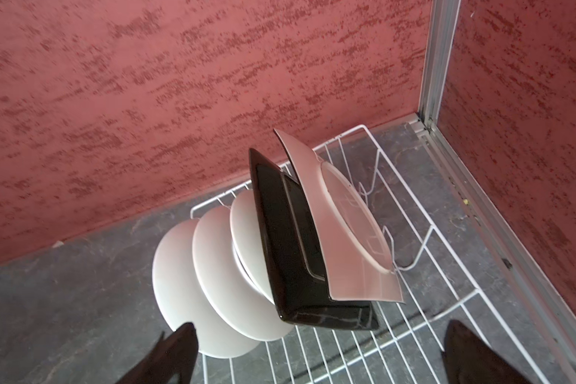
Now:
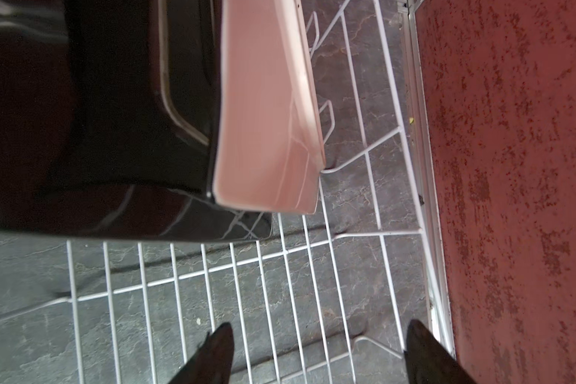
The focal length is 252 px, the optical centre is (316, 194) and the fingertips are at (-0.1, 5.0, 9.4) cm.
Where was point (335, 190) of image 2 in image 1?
[420, 280]
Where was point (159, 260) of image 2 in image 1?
[316, 365]
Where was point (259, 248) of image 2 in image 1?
[375, 341]
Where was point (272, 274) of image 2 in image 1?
[393, 362]
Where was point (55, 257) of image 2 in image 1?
[264, 374]
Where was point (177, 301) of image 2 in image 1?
out of view
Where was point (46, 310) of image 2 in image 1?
out of view
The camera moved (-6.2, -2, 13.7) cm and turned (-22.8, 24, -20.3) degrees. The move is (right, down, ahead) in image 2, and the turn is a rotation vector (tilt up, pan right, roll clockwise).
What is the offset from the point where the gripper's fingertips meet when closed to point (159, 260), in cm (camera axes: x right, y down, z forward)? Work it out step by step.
In image 1: (316, 365)
Lens distortion: small, but non-square pixels can throw off triangulation
Estimated depth: about 24.6 cm
Right of the camera: about -15.4 cm
Down from the camera: about 6.0 cm
Offset = (right, down, depth) - fingertips = (-15.4, 6.0, 24.6) - (-0.1, 5.0, 9.4) = (-15.3, 1.0, 15.2) cm
Is that point where the fingertips would close? no
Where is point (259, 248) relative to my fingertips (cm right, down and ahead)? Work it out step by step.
In image 1: (375, 341)
Lens distortion: small, but non-square pixels can throw off triangulation
Estimated depth: about 26.4 cm
Right of the camera: about -6.0 cm
Down from the camera: about 5.3 cm
Offset = (right, down, depth) - fingertips = (-6.0, 5.3, 26.4) - (-0.1, 5.0, 9.4) = (-5.9, 0.3, 17.0) cm
Is that point where the fingertips would close? no
